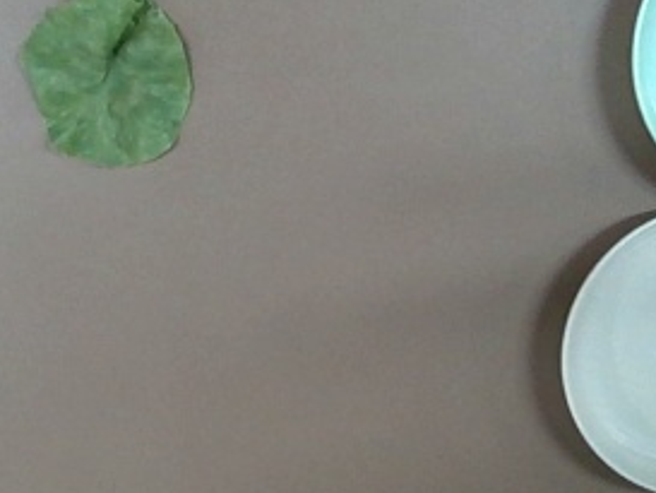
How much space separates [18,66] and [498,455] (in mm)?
412

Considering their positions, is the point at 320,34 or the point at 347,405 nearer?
the point at 320,34

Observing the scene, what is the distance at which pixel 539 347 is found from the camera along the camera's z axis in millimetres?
646

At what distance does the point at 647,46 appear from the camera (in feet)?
1.988

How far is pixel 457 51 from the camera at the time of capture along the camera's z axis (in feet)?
1.995

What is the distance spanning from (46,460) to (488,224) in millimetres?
335

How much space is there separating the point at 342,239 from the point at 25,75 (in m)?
0.230

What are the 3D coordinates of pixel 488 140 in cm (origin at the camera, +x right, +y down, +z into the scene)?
(10.3, -6.9, 62.0)

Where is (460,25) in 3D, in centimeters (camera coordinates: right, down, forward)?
(8.3, -14.2, 60.5)

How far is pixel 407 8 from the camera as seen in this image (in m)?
0.599

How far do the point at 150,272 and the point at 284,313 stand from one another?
93 mm

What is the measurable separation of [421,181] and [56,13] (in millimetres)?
257

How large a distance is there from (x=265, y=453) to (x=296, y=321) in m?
0.094

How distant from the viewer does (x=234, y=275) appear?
612 mm

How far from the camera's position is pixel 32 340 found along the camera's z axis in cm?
60.1

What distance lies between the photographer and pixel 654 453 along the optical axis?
65.6 centimetres

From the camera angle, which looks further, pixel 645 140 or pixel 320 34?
pixel 645 140

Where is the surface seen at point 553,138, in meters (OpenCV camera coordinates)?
(0.145, -0.071, 0.625)

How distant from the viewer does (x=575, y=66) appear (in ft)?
2.032

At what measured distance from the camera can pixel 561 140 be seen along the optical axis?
62.6 cm
